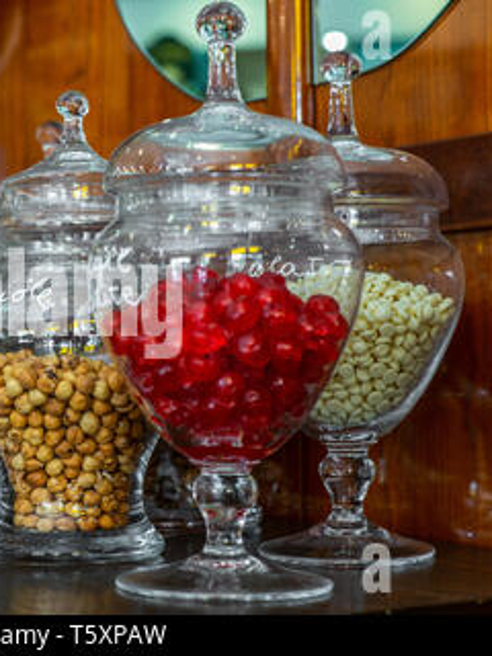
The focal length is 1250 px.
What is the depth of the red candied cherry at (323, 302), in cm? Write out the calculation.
Endpoints: (307, 303), (338, 303)
True size ≈ 2.0 cm
Size in pixels = 338 − 307 = 31 px
Depth = focal length × true size ÷ size in pixels = 1250 × 2.0 ÷ 31 = 80.6 cm
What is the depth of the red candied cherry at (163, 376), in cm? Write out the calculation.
Endpoints: (165, 361), (165, 392)
True size ≈ 2.0 cm
Size in pixels = 392 − 361 = 31 px
Depth = focal length × true size ÷ size in pixels = 1250 × 2.0 ÷ 31 = 80.6 cm
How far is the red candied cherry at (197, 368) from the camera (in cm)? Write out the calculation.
Endpoints: (179, 370), (220, 370)
True size ≈ 2.5 cm
Size in pixels = 220 − 179 = 41 px
Depth = focal length × true size ÷ size in pixels = 1250 × 2.5 ÷ 41 = 76.2 cm
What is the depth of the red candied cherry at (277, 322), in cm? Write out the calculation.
Endpoints: (260, 321), (298, 321)
True size ≈ 2.3 cm
Size in pixels = 298 − 260 = 38 px
Depth = focal length × true size ÷ size in pixels = 1250 × 2.3 ÷ 38 = 75.7 cm
